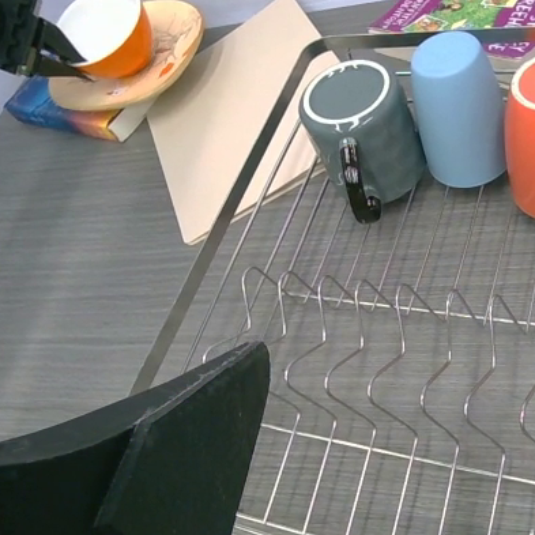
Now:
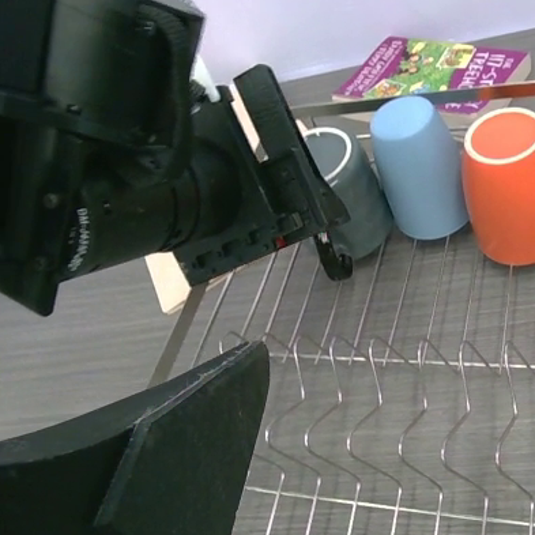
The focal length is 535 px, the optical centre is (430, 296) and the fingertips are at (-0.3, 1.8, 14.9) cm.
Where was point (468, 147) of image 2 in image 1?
[515, 90]
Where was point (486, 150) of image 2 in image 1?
[534, 95]
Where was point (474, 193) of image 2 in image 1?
[515, 142]
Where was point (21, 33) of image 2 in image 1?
out of view
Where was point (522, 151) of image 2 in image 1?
out of view
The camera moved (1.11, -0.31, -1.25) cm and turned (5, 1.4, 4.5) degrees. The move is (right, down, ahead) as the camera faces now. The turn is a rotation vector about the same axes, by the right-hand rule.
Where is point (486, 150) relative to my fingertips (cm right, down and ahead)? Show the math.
In image 1: (534, 95)
Lens distortion: small
Corrected for the turn = (534, 95) rotated by (-5, -1.4, -4.5) degrees = (504, 141)
Disparity in x = 504 - 486 = 18 px
Pixels from centre = 504 - 430 = 74 px
Depth = (focal length * move right - pixels from centre * move ahead) / disparity = (535 * 1.11 - 74 * (-1.25)) / 18 = (593.85 - (-92.5)) / 18 = 686.35 / 18 = 38.1 cm
Right of the camera = (x - centre x) * depth / focal length = (486 - 430) * 38.1 / 535 = 4.0 cm
Down from the camera = (y - centre y) * depth / focal length = (150 - 296) * 38.1 / 535 = -10.4 cm
From the fingertips = (right, down, depth) - fingertips = (4.0, -10.4, 38.1) - (-0.3, 1.8, 14.9) = (4.3, -12.2, 23.2) cm
Would the fingertips close on that exact spot? no
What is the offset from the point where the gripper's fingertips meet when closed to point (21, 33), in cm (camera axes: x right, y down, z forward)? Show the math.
In image 1: out of view, so can't triangulate
Estimated depth ~ 17.1 cm
Right of the camera ~ -13.3 cm
Down from the camera ~ -8.5 cm
From the fingertips = (right, down, depth) - fingertips = (-13.3, -8.5, 17.1) - (-0.3, 1.8, 14.9) = (-13.0, -10.3, 2.2) cm
Would the fingertips close on that exact spot? no
